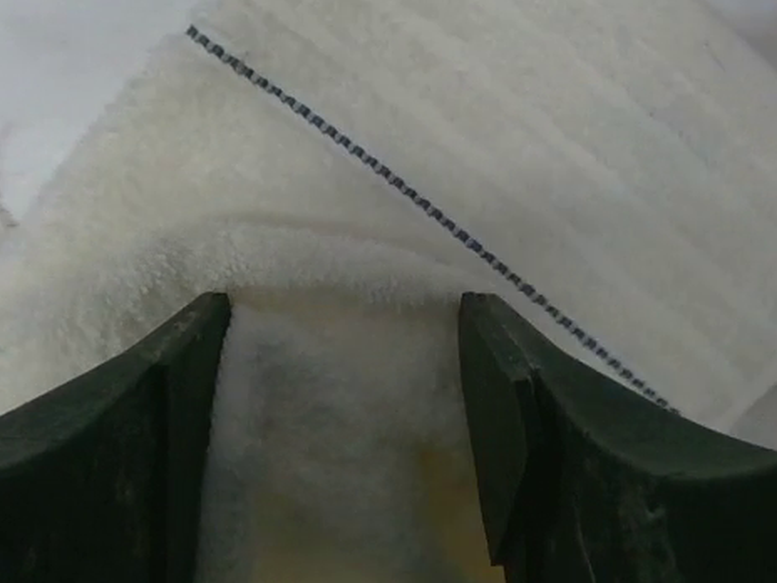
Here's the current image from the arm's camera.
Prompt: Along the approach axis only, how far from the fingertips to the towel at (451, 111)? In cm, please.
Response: 4.0

